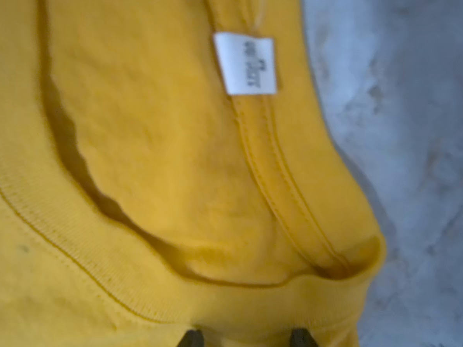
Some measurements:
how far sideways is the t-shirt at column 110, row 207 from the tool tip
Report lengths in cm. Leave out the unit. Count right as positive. -4.8
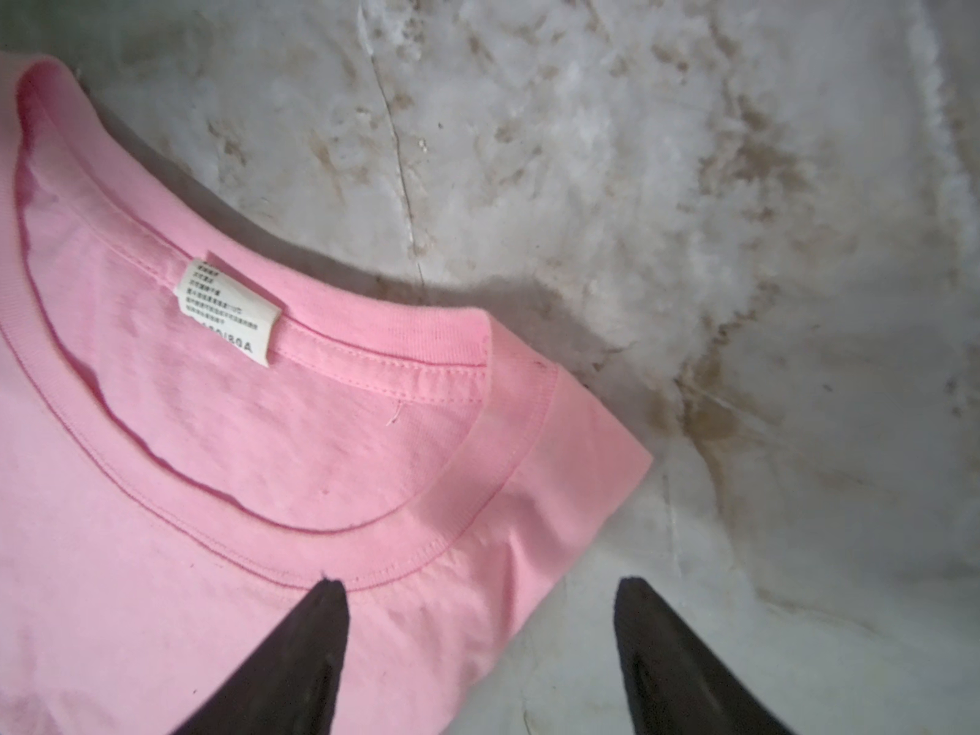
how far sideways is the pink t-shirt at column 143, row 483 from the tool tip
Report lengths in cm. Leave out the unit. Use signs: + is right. -11.8
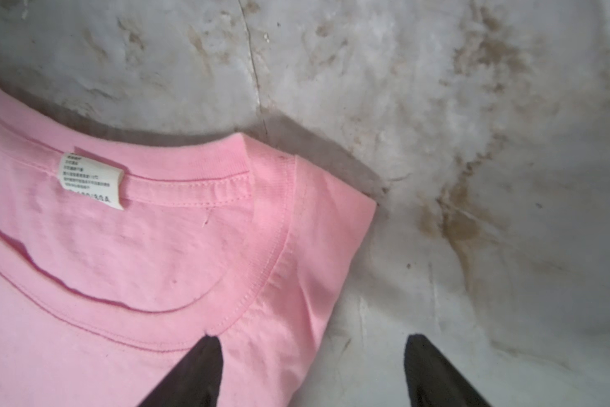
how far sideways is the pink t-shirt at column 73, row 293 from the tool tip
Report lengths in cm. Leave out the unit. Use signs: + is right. -12.6
